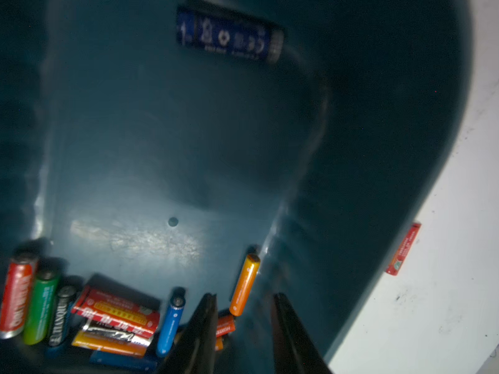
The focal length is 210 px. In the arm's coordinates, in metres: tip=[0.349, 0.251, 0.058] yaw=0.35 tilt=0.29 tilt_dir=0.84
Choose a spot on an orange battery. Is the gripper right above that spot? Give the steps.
Orange battery: pixel (245, 281)
Going straight down, the gripper lands at: (222, 244)
Error right in the image ≈ 0.014 m
Error up in the image ≈ -0.025 m
Image right, in the arm's axes = (cos(yaw), sin(yaw)) = (cos(0.35), sin(0.35)) = (0.939, 0.343)
Image up, in the arm's axes = (-sin(yaw), cos(yaw)) = (-0.343, 0.939)
Move = error right · image right + error up · image up = 0.014 · (0.939, 0.343) + (-0.025) · (-0.343, 0.939) = (0.022, -0.019) m
Target = tip + move = (0.349, 0.251) + (0.022, -0.019) = (0.371, 0.232) m
Distance to move = √(0.022² + (-0.019)²) = 0.029 m
Lined up (within 0.02 m)? 0.029 ≥ 0.02, so no
